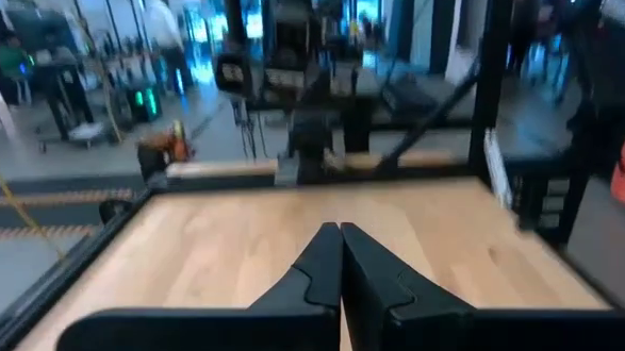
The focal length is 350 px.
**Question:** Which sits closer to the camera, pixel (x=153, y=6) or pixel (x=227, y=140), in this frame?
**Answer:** pixel (x=227, y=140)

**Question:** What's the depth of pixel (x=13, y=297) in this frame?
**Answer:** 168 cm

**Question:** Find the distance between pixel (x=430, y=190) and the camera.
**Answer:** 72 cm

